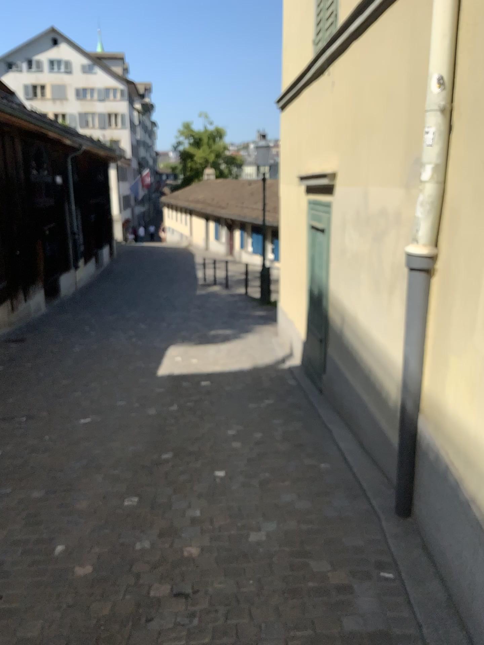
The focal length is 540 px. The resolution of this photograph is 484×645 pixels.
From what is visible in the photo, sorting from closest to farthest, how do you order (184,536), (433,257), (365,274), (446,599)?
(446,599)
(433,257)
(184,536)
(365,274)

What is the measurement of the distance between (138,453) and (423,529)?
7.34ft

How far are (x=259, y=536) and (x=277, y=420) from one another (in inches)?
77.0

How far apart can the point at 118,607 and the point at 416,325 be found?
186 cm

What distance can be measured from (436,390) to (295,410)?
2.63 meters

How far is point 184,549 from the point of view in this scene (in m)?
2.68

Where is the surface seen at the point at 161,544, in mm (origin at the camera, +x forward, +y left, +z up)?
(2729, 410, -1125)

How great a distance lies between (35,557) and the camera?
270 cm

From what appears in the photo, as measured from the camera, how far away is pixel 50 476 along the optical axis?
3.73 metres

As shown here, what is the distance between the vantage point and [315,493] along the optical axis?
323cm

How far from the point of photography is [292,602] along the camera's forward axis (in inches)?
88.1

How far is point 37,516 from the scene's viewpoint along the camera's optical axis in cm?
314

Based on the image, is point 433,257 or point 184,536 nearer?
point 433,257

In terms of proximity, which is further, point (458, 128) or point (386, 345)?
point (386, 345)

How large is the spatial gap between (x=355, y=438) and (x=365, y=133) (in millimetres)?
2156

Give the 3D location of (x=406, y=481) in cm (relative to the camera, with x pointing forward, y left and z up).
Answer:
(278, -83, -82)

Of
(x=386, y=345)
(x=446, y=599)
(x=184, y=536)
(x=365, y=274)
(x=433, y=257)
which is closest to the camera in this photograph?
(x=446, y=599)

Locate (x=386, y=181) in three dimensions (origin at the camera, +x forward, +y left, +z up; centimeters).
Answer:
(326, -86, 84)

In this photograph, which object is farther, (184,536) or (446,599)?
(184,536)

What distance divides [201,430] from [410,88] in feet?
9.75

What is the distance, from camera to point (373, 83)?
3598 millimetres

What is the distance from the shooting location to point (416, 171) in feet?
9.14

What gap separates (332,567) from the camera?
246 centimetres
